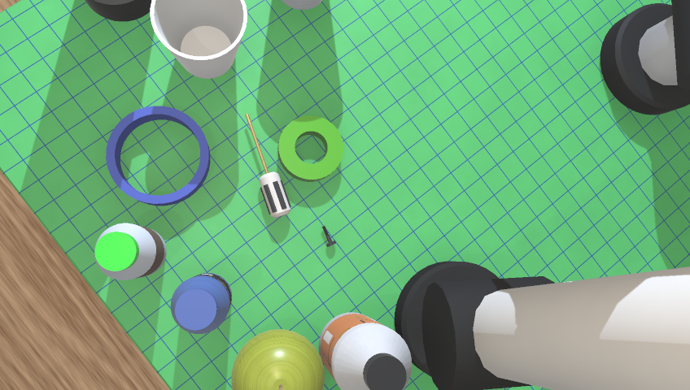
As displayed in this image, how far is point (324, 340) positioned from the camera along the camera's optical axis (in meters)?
0.55

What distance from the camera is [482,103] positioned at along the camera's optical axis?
631 mm

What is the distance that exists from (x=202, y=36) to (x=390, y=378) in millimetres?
370

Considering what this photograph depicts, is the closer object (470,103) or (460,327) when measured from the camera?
(460,327)

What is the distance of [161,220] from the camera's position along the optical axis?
1.861 ft

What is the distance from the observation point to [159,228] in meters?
0.57

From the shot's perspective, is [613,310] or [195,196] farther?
[195,196]

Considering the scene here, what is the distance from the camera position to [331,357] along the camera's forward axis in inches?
19.38

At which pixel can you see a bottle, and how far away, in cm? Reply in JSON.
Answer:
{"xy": [201, 303], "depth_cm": 44.1}

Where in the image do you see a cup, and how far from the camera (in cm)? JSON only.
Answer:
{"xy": [201, 32], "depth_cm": 58.7}

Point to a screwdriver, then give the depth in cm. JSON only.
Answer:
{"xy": [272, 186], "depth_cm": 56.6}

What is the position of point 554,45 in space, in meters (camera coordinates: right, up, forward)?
(0.229, 0.164, 0.652)

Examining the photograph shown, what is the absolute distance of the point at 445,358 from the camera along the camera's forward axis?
0.47m

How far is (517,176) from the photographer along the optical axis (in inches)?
24.79

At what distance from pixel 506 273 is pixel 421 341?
12.5 cm

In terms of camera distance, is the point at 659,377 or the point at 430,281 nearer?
the point at 659,377

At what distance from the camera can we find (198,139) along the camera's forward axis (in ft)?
1.83

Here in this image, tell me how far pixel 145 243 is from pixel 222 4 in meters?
0.23

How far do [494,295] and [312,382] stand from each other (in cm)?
17.4

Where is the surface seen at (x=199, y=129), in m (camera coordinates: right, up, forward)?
(-0.136, 0.061, 0.558)
